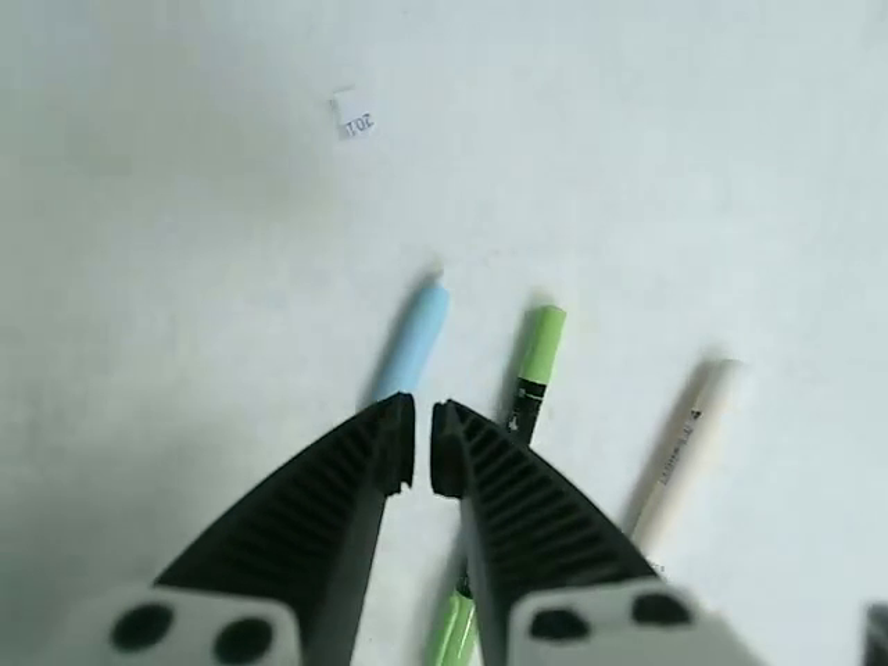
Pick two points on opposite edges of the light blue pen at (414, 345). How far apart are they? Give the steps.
True size: about 1.4 cm
Opposite edges: (392, 335), (431, 353)
Size in the image = sqrt((431 - 392)^2 + (353 - 335)^2) = 43 px
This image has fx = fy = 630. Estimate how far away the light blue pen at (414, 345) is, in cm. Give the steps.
Depth = focal length * true size / size in the image = 630 * 1.4 / 43 = 20.5 cm
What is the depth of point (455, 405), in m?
0.131
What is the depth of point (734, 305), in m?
0.214
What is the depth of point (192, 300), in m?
0.205
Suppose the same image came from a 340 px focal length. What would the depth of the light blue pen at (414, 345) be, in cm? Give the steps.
Depth = focal length * true size / size in the image = 340 * 1.4 / 43 = 11.1 cm
